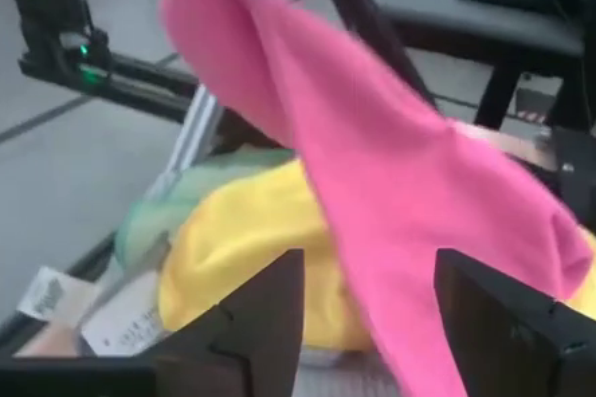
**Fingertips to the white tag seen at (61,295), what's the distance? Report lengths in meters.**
about 0.190 m

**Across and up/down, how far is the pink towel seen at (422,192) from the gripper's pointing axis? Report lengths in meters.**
right by 0.040 m, down by 0.029 m

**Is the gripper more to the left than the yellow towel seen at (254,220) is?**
no

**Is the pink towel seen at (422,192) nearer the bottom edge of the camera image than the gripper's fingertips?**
no

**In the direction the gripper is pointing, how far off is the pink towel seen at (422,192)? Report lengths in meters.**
about 0.124 m

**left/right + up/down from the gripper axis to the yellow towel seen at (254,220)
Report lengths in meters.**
left by 0.060 m, down by 0.066 m

